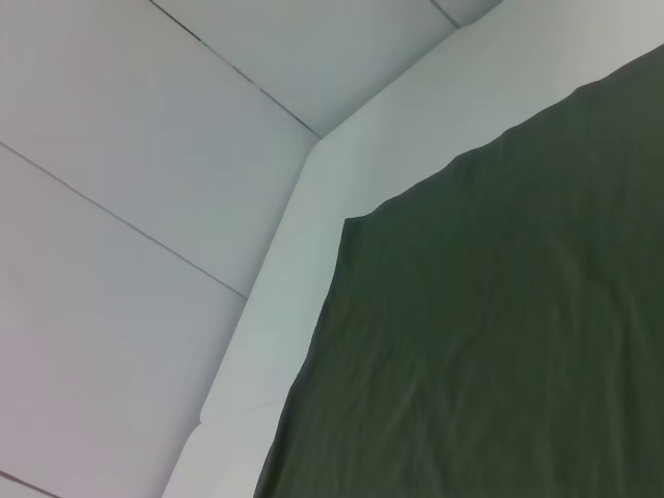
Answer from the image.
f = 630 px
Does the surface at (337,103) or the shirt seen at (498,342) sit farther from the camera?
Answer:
the surface at (337,103)
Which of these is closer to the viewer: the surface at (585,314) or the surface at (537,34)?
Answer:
the surface at (585,314)
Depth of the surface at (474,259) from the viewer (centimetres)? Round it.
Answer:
58 cm
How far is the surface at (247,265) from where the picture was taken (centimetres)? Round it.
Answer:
105 cm
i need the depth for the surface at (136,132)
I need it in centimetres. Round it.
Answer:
100 cm
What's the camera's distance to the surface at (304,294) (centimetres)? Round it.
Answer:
85 cm
